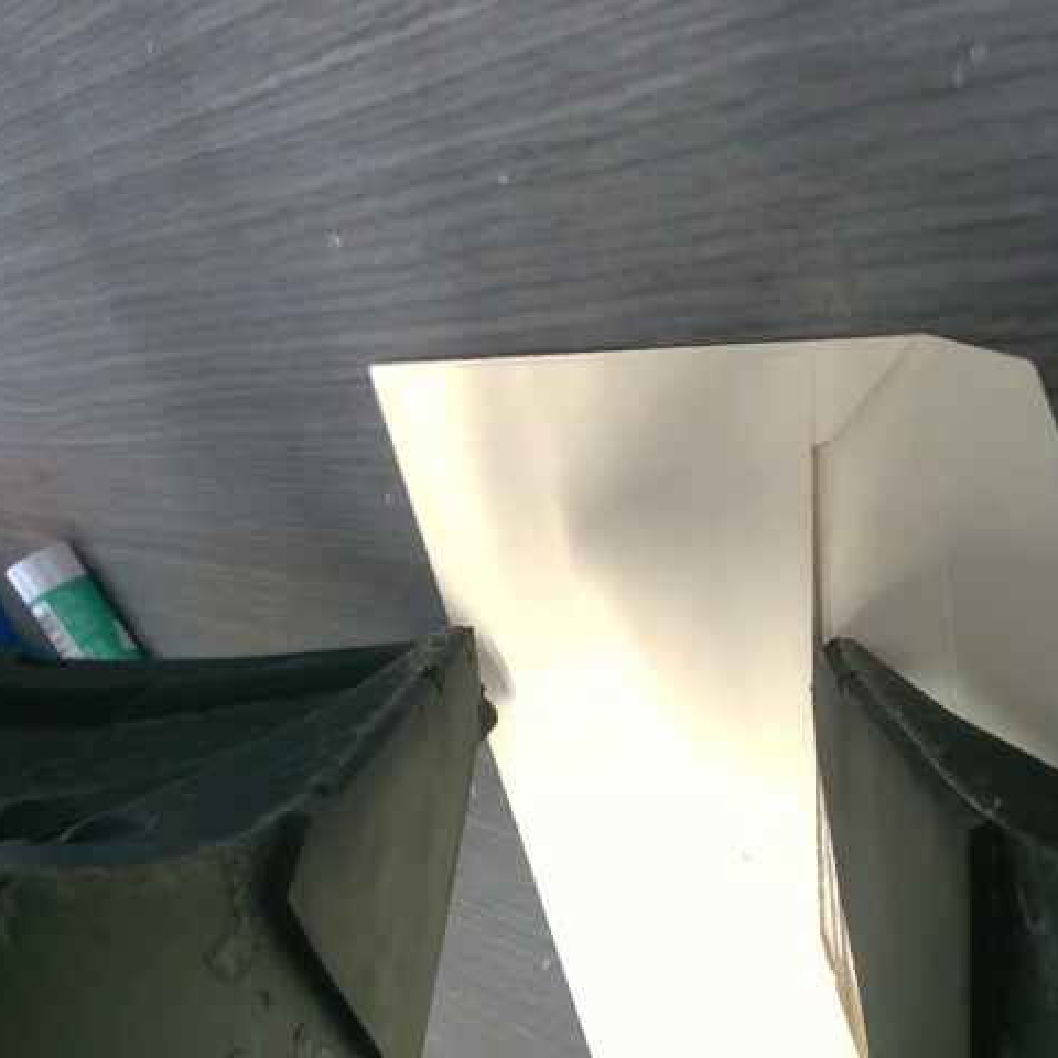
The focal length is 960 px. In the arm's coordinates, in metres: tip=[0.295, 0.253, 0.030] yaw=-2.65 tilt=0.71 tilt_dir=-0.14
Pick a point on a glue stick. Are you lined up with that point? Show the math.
Glue stick: pixel (73, 605)
Going straight down, the gripper lands at: (701, 609)
Gap right in the picture ≈ -0.223 m
Gap up in the picture ≈ -0.070 m
Picture right, in the arm's axes = (cos(yaw), sin(yaw)) = (cos(-2.65), sin(-2.65)) = (-0.882, -0.472)
Picture up, in the arm's axes = (-sin(yaw), cos(yaw)) = (0.472, -0.882)
Move = gap right × picture right + gap up × picture up = -0.223 × (-0.882, -0.472) + (-0.070) × (0.472, -0.882) = (0.164, 0.167) m
New position = tip + move = (0.295, 0.253) + (0.164, 0.167) = (0.459, 0.420) m
Length of the move = √(0.164² + 0.167²) = 0.234 m
Lined up (within 0.02 m)? 0.234 ≥ 0.02, so no
